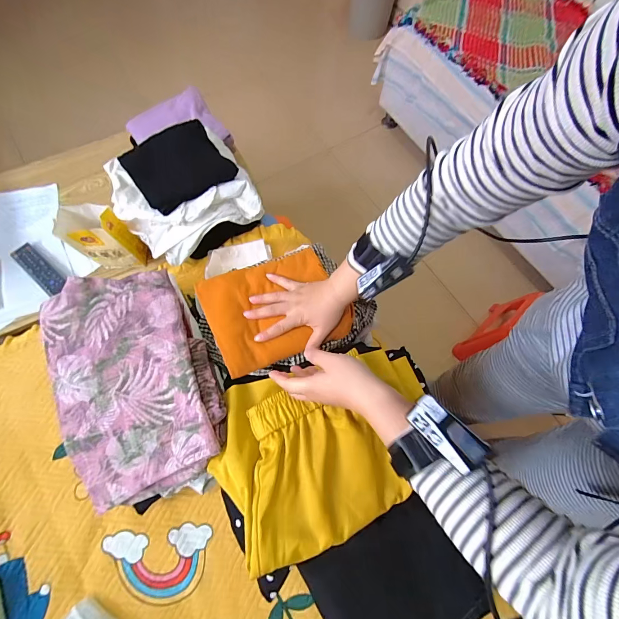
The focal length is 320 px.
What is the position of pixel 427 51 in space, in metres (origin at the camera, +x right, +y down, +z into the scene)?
(0.441, -0.963, 1.204)

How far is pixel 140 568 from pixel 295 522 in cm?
37.2

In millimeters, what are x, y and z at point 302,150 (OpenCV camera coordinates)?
(-51, -1241, 2510)

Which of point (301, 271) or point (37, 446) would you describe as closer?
point (301, 271)

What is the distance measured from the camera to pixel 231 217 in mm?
707

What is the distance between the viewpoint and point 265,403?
18.23 inches

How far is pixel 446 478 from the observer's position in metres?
0.291

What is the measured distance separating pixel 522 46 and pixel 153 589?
192.5cm

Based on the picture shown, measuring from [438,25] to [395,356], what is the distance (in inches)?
53.54

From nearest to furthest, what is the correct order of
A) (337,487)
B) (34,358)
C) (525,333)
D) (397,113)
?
(337,487) < (525,333) < (34,358) < (397,113)

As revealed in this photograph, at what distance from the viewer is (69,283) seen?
20.35 inches

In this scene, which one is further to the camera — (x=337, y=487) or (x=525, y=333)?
(x=525, y=333)

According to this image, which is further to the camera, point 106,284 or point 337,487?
point 106,284

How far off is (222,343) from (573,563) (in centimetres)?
42.3

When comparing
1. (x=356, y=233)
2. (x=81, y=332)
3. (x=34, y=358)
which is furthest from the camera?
(x=356, y=233)

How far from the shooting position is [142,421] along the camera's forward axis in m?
0.471

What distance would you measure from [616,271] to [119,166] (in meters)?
0.771

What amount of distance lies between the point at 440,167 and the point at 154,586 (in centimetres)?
79.4

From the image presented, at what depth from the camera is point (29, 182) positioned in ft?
2.787

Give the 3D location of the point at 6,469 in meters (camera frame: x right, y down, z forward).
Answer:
(-0.562, 0.297, 0.599)

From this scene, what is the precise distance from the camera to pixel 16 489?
593 mm

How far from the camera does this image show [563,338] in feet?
1.464

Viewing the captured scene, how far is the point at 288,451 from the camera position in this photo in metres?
0.443
